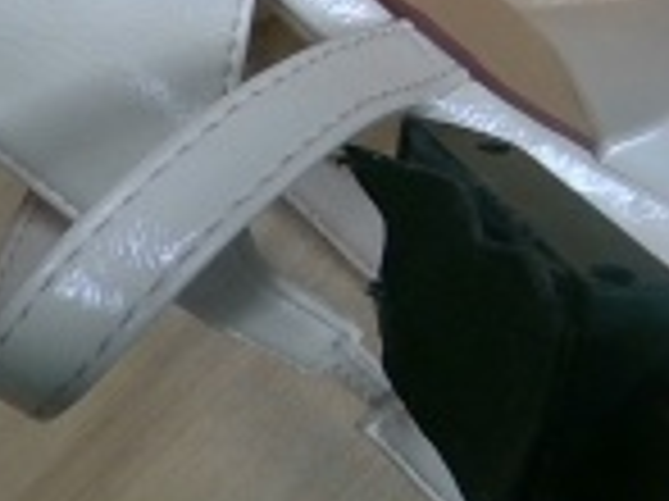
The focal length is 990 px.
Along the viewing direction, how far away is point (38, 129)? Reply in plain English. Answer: Seen from the camera, point (38, 129) lies at a depth of 97mm.
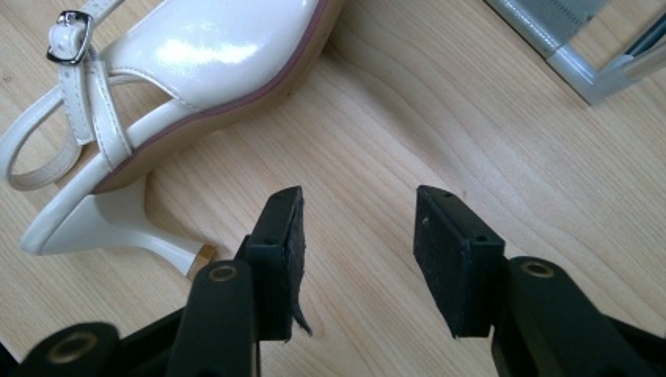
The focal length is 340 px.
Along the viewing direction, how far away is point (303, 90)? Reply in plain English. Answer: Seen from the camera, point (303, 90) lies at a depth of 181mm.
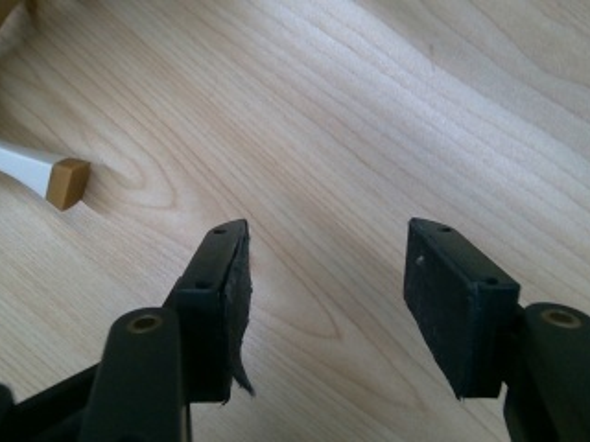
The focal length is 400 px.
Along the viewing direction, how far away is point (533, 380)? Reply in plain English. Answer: Seen from the camera, point (533, 380) lies at a depth of 61mm.
